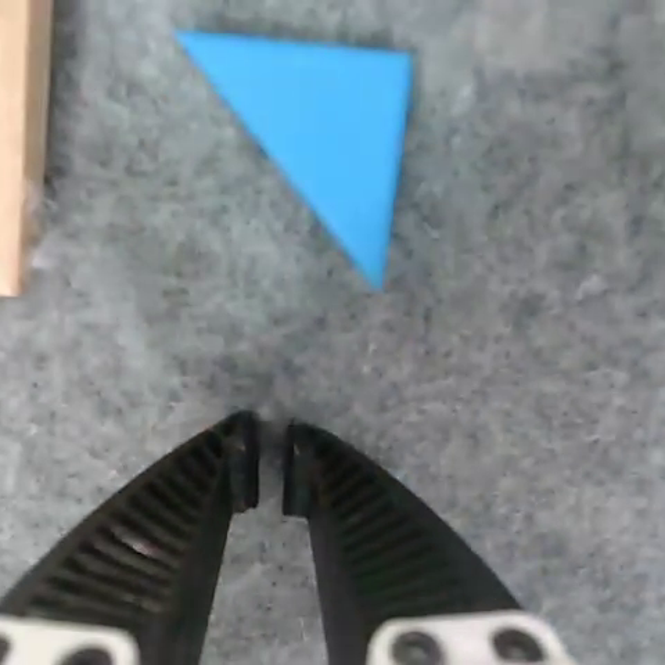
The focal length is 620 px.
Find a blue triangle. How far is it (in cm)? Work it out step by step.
Pixel: (329, 119)
Edge pixels: (275, 161), (409, 54)
Size in pixels = √((409 - 275)² + (161 - 54)²) = 171 px
Physical size ≈ 2.4 cm
Depth = focal length × physical size / size in pixels = 620 × 2.4 / 171 = 8.7 cm
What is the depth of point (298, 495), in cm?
10.8
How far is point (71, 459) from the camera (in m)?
0.119
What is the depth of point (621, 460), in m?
0.121
